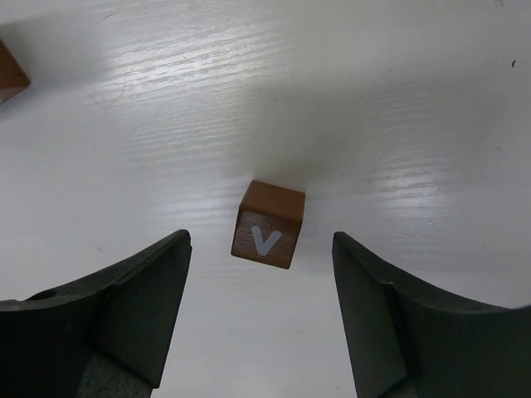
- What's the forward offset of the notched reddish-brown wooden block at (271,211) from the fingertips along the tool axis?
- 0.3 in
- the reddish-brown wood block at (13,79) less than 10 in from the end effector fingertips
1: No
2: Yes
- 2: Yes
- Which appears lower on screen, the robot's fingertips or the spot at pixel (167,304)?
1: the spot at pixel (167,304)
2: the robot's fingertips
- 1: the spot at pixel (167,304)
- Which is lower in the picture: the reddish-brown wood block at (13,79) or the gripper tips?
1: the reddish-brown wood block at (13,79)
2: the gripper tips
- 2: the gripper tips
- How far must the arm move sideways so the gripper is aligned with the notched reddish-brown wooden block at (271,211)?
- 0.2 in right
